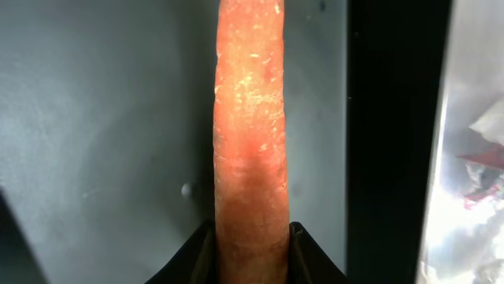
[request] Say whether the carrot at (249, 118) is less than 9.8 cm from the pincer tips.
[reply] Yes.
